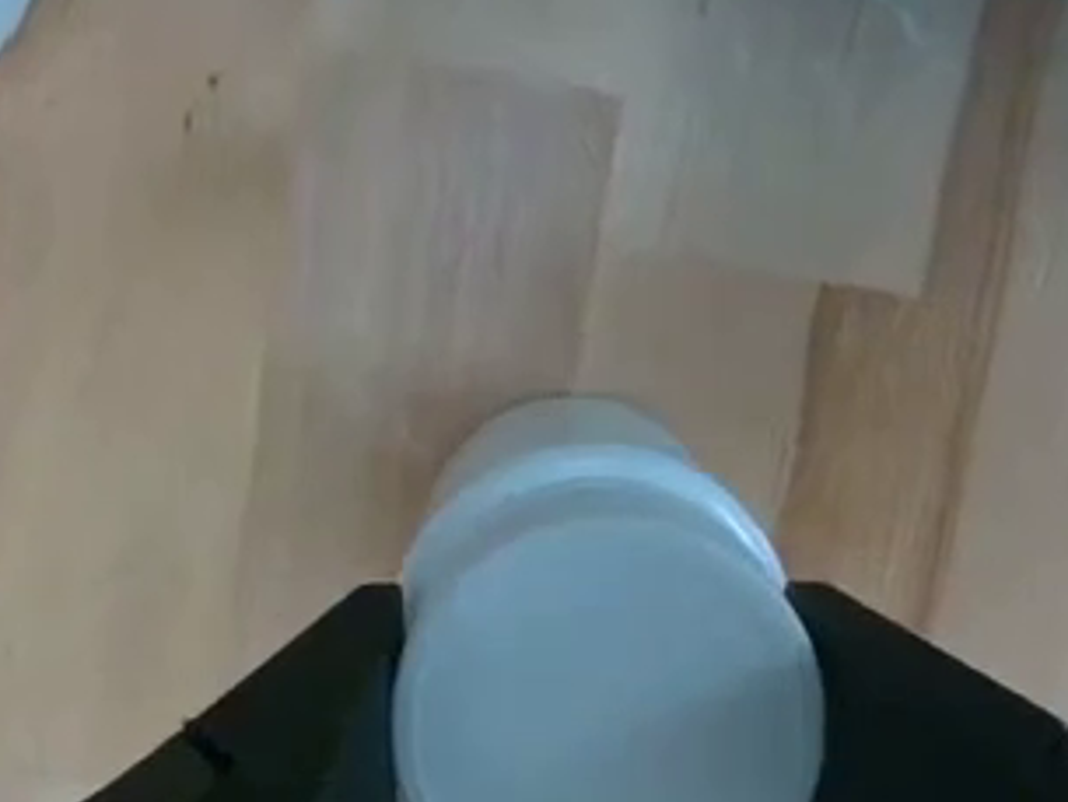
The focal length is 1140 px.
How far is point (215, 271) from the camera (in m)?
0.160
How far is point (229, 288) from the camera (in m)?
0.160
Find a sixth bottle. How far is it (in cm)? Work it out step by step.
Pixel: (607, 702)
Endpoints: (400, 665), (814, 665)
Apparent size = 814 - 400 = 414 px
Physical size: about 3.3 cm
Distance = focal length * physical size / apparent size = 1140 * 3.3 / 414 = 9.1 cm
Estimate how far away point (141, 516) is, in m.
0.166
